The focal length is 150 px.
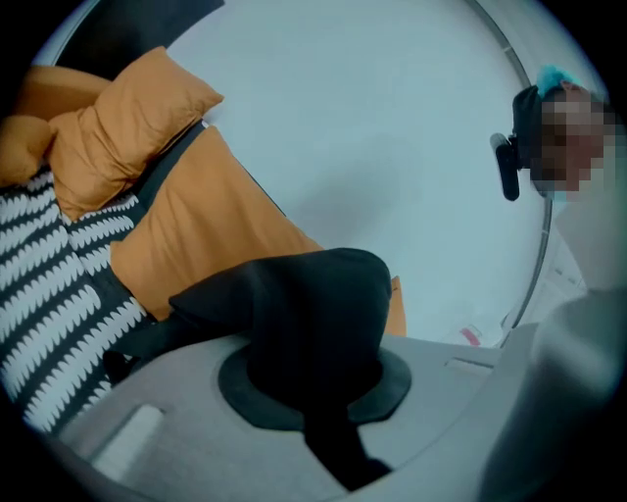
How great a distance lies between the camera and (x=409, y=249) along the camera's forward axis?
50.7 cm

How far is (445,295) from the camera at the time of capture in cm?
62.9

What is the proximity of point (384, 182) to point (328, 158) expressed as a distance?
190mm

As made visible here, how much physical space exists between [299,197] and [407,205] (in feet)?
1.189

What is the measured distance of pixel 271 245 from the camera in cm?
25.6

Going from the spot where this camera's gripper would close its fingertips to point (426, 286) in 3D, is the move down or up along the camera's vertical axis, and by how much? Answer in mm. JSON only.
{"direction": "down", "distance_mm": 120}

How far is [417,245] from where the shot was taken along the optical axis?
0.502m

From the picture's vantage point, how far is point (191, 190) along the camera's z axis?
0.208 metres

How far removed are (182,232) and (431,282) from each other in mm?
890

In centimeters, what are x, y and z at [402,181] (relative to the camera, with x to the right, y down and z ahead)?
(29.1, -22.3, 41.6)

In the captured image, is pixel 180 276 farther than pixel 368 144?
No

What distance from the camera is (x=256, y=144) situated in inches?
14.02

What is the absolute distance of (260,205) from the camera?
0.262 metres

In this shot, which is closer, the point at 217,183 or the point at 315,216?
the point at 217,183

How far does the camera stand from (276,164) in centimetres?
38.3

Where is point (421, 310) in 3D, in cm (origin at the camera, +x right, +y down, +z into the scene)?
(57.6, 31.9, 64.8)

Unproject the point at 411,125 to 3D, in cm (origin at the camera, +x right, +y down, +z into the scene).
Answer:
(32.1, -40.3, 34.1)

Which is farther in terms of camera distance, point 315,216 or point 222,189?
point 315,216

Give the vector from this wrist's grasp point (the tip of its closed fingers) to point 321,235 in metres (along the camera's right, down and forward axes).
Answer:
(0.021, -0.099, 0.360)

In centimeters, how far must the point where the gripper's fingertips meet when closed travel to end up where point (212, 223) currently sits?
23.0

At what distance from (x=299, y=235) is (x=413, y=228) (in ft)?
1.424

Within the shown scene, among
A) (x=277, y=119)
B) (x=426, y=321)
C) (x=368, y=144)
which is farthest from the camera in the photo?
(x=426, y=321)

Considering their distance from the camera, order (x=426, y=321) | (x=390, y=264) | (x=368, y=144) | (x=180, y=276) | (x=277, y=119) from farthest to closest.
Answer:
(x=426, y=321)
(x=390, y=264)
(x=368, y=144)
(x=277, y=119)
(x=180, y=276)

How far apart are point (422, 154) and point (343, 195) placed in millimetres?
322

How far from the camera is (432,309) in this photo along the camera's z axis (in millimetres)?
657

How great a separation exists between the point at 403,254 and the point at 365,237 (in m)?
0.177

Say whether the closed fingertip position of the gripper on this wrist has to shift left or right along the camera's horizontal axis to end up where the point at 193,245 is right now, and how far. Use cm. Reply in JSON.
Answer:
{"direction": "left", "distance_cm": 21.4}
